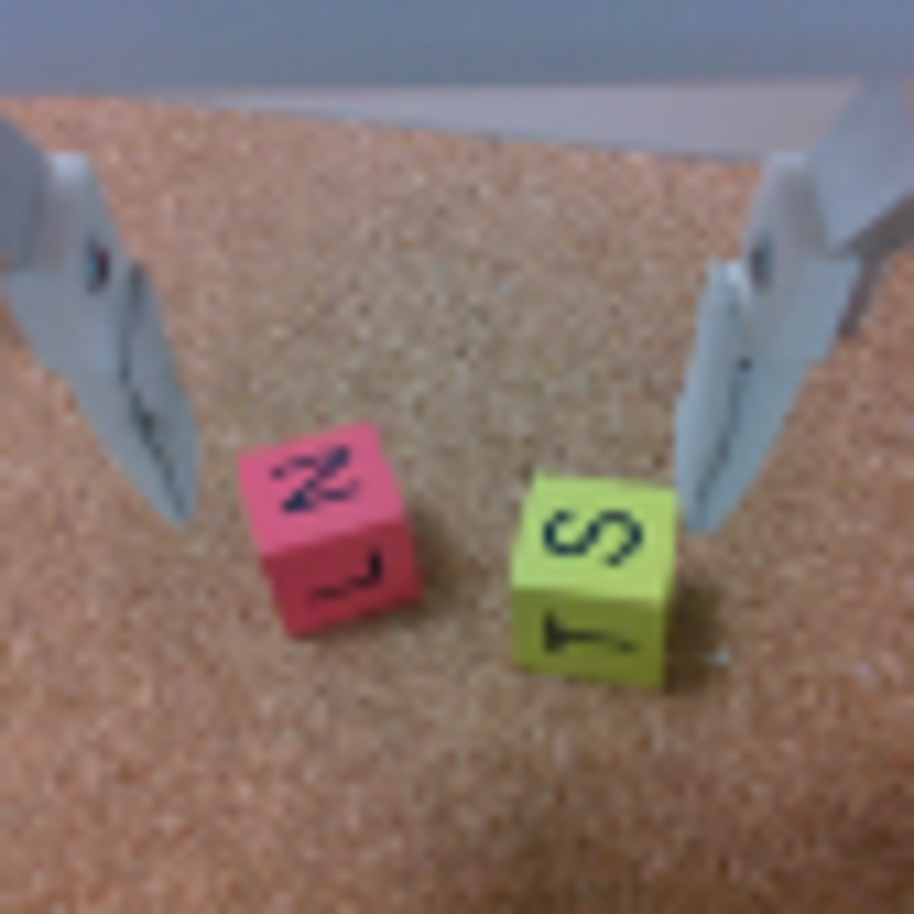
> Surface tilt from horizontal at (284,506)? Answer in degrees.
2
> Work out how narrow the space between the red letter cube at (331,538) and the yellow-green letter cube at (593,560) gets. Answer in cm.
2.4
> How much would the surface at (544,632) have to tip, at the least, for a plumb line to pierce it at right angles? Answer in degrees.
88
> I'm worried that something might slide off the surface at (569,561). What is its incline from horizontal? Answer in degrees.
3
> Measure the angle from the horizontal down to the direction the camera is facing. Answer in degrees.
47
